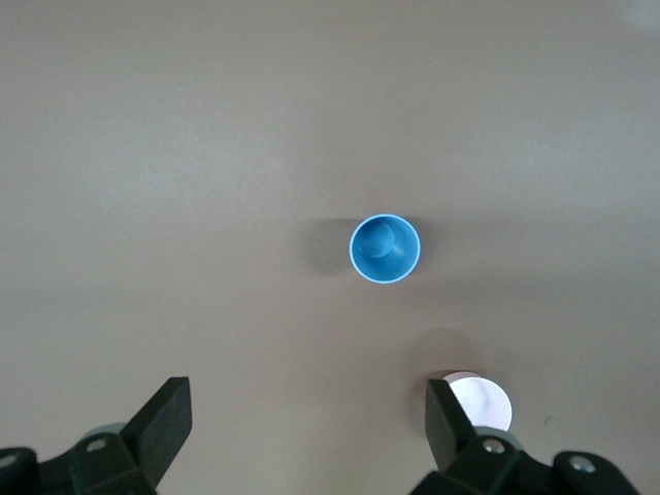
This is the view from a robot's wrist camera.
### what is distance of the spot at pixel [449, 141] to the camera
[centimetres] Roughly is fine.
Around 56 centimetres.

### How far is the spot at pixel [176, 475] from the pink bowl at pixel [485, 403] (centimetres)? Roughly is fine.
Around 50 centimetres.

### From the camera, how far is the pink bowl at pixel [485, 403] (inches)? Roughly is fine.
Around 23 inches.

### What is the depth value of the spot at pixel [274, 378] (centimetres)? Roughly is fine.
Around 61 centimetres.

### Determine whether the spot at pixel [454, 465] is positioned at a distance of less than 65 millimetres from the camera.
No.

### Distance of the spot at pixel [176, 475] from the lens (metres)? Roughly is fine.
Around 0.63 metres.

